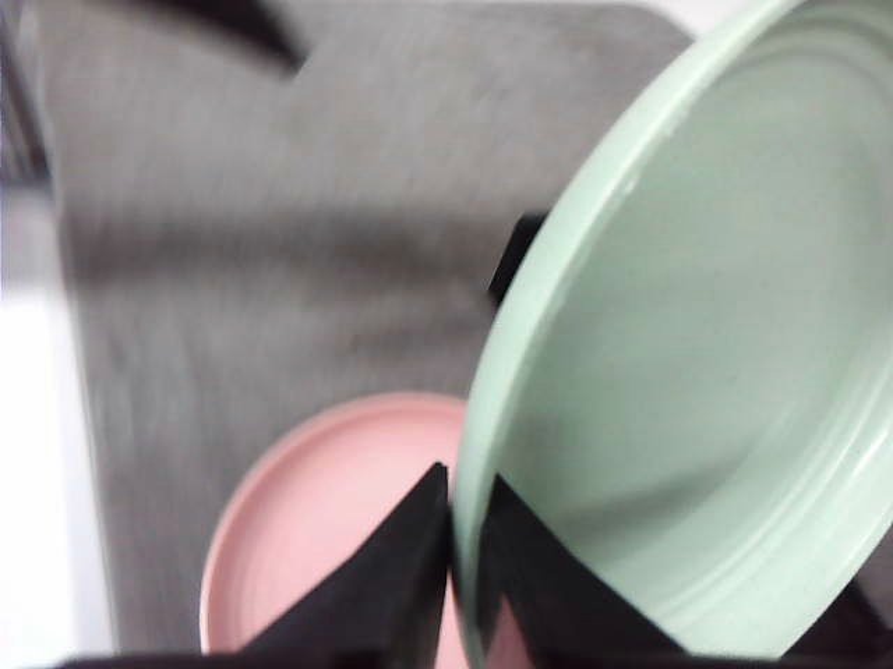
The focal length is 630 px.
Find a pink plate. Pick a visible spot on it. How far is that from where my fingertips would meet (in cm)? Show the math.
Where the fingertips would meet: at (462, 483), depth ≈ 12.3 cm
Pink plate: at (317, 494), depth ≈ 33.1 cm
Ahead = object depth − fingertip depth = 33.1 − 12.3 = 20.8 cm
Right of the fingertips ≈ -7.5 cm
Down from the fingertips ≈ 5.6 cm
Distance = √(ahead² + right² + down²) = √(20.8² + (-7.5)² + 5.6²) = 22.8 cm
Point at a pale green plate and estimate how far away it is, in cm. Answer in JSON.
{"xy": [684, 389], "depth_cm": 16.1}
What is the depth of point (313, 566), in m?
0.311
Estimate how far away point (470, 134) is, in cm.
61.6
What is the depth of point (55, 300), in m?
0.390
